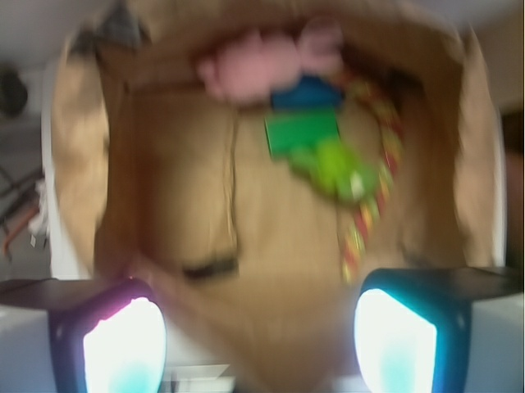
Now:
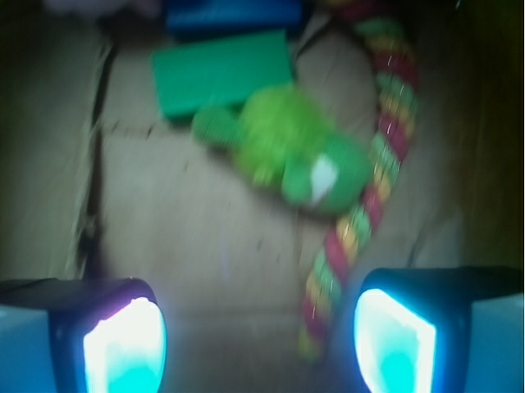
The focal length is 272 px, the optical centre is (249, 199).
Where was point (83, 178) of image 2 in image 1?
[226, 184]
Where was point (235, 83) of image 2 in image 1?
[309, 137]
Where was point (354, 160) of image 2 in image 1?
[369, 176]
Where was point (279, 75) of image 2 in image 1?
[330, 132]
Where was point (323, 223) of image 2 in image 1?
[352, 208]
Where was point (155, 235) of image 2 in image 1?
[263, 214]
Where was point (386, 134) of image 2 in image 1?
[386, 161]
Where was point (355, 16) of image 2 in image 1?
[370, 100]
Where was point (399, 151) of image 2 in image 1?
[393, 170]
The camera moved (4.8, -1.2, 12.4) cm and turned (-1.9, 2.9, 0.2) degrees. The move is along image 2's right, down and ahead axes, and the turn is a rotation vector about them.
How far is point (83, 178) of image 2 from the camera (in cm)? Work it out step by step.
Match in image 1: (226, 184)
Lens distortion: small
Without the rotation = (226, 184) rotated by (1.9, -2.9, -0.2) degrees = (212, 175)
Parallax in x = 212 - 83 = 129 px
Pixels from centre = 212 - 249 = -37 px
Depth = (focal length * move right - pixels from centre * move ahead) / parallax = (272 * 4.8 - (-37) * 12.4) / 129 = (1305.6 - (-458.8)) / 129 = 1764.4 / 129 = 13.7 cm
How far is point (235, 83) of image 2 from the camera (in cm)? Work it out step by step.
Match in image 1: (309, 137)
Lens distortion: small
Without the rotation = (309, 137) rotated by (1.9, -2.9, -0.2) degrees = (295, 128)
Parallax in x = 295 - 235 = 60 px
Pixels from centre = 295 - 249 = 46 px
Depth = (focal length * move right - pixels from centre * move ahead) / parallax = (272 * 4.8 - 46 * 12.4) / 60 = (1305.6 - 570.4) / 60 = 735.2 / 60 = 12.3 cm
